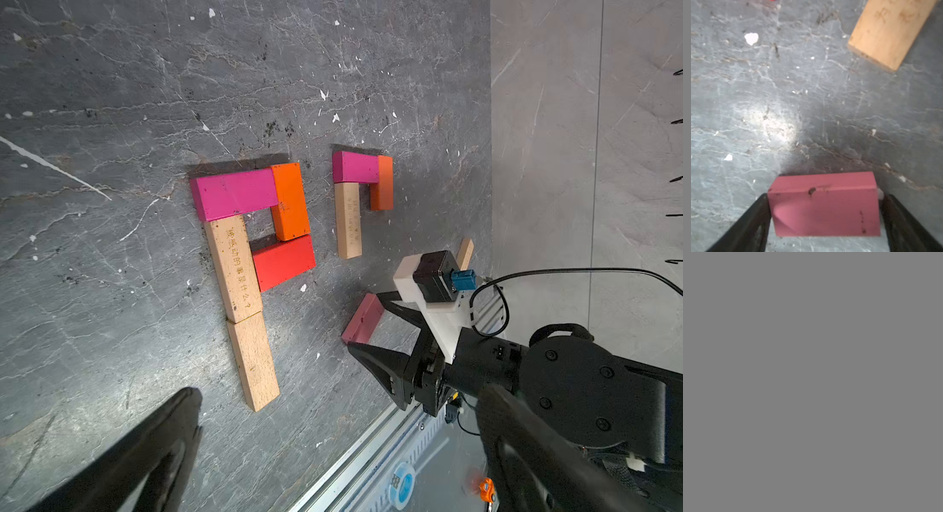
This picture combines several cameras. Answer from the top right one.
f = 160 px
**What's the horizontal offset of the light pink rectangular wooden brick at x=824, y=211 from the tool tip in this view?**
Left: 3 millimeters

